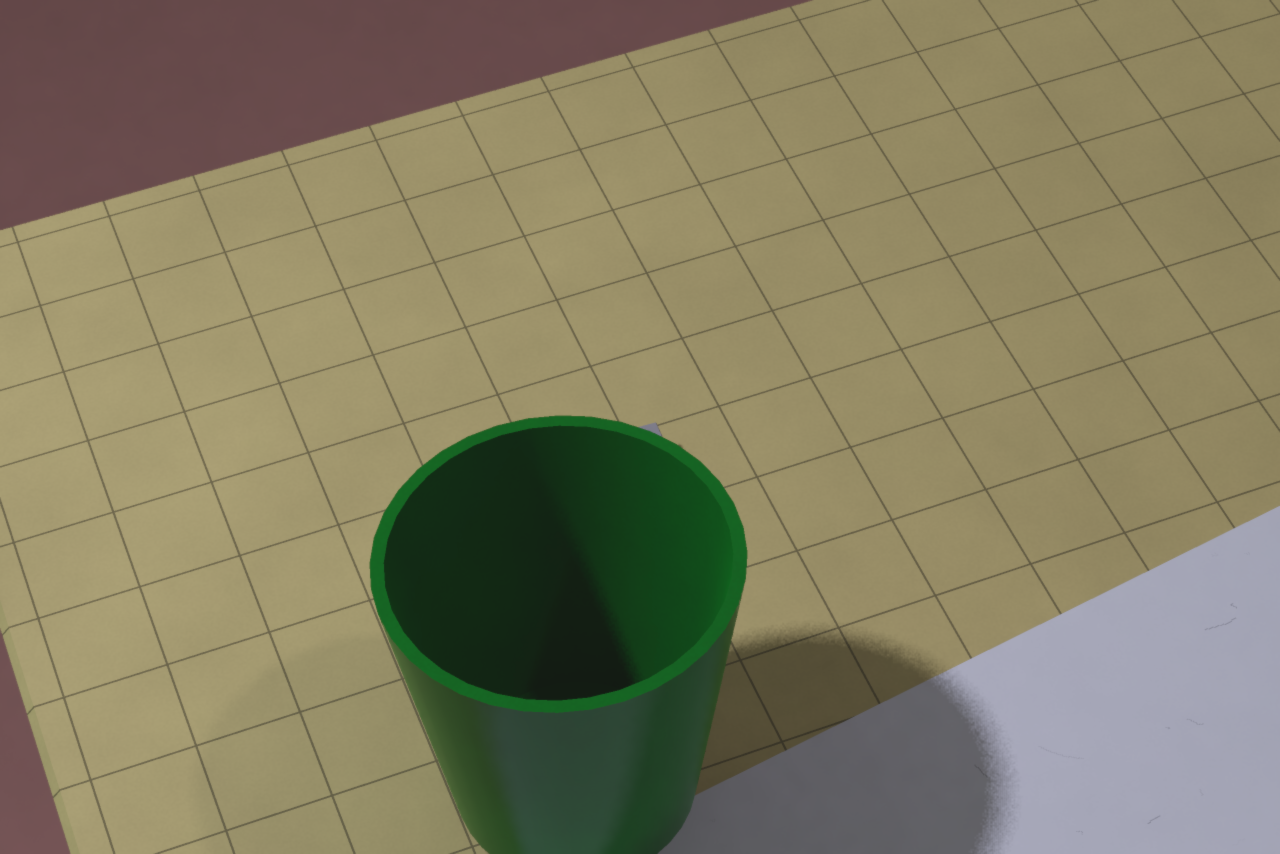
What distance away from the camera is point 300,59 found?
197.4 centimetres

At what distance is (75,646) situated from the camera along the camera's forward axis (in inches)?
28.92

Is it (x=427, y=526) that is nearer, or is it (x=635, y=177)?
(x=427, y=526)

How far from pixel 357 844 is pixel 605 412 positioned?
14.0 cm

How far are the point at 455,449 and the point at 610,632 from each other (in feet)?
0.225

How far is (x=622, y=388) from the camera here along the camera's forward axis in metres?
0.784

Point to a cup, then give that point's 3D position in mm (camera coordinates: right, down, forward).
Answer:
[563, 613], at (-18, 43, 702)

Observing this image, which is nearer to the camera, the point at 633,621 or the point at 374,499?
the point at 633,621

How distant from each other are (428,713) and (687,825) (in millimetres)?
81

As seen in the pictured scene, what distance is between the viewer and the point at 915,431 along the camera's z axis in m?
0.771

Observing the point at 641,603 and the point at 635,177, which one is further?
the point at 635,177

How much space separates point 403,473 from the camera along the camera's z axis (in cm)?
76.7

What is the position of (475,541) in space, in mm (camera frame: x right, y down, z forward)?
(-37, 25, 678)

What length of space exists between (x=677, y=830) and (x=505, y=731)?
80 mm

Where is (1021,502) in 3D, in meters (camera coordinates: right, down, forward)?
(0.094, 0.019, 0.755)

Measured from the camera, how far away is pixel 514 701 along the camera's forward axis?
2.027ft

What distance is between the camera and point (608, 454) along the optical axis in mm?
669

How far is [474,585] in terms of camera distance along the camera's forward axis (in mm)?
685
